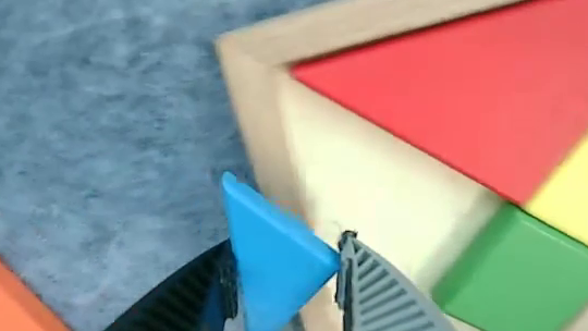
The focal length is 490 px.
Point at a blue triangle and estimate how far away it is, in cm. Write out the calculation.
Position in the image: (266, 233)
Endpoints: (237, 263), (331, 248)
Size in pixels = √((331 - 237)² + (263 - 248)²) = 95 px
True size ≈ 2.4 cm
Depth = focal length · true size / size in pixels = 490 · 2.4 / 95 = 12.4 cm
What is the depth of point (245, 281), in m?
0.13
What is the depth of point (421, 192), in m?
0.13
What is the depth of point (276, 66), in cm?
11.5
